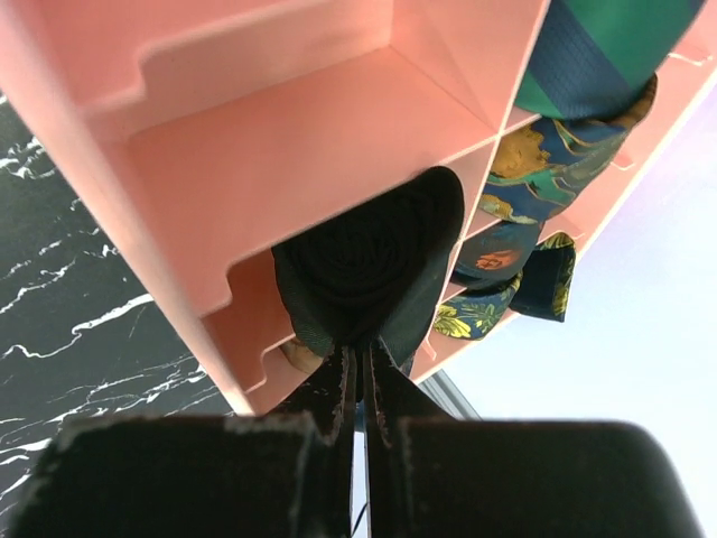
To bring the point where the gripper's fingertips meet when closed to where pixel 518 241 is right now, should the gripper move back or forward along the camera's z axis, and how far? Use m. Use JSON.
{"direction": "forward", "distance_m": 0.068}

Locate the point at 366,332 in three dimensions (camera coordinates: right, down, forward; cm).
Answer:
(0.1, 1.7, 13.1)

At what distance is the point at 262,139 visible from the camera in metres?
0.141

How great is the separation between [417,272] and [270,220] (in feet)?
0.158

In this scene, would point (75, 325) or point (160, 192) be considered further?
point (75, 325)

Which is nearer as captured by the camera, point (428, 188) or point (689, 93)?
point (428, 188)

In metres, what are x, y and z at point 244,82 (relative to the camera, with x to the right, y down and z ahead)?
(-0.040, -0.065, 0.148)

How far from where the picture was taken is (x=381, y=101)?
0.500 feet

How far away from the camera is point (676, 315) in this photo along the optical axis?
0.279 meters

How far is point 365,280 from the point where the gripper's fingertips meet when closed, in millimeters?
19

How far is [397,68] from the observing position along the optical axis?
162 mm

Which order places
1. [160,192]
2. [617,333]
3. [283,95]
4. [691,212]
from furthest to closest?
[617,333]
[691,212]
[283,95]
[160,192]

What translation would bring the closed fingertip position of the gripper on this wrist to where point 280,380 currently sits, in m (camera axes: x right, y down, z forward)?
(-0.035, 0.028, 0.047)

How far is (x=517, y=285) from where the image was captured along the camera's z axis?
258 mm

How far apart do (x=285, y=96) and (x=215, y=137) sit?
0.029 m

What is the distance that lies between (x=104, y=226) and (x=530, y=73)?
5.20 inches

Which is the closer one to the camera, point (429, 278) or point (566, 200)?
point (429, 278)

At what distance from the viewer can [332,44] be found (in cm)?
15.5

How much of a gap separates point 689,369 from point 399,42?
0.277 m

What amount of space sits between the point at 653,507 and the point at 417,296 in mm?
110

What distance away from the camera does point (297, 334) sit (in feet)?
0.531

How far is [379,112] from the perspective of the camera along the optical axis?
0.150 meters

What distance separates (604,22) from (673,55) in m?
0.081

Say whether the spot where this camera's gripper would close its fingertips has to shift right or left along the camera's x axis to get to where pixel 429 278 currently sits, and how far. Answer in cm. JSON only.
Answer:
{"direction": "right", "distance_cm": 2.3}

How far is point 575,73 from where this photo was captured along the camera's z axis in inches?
5.45

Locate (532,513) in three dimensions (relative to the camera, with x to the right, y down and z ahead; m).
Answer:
(0.012, 0.016, 0.030)

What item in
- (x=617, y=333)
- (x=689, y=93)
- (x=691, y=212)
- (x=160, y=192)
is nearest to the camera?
(x=160, y=192)
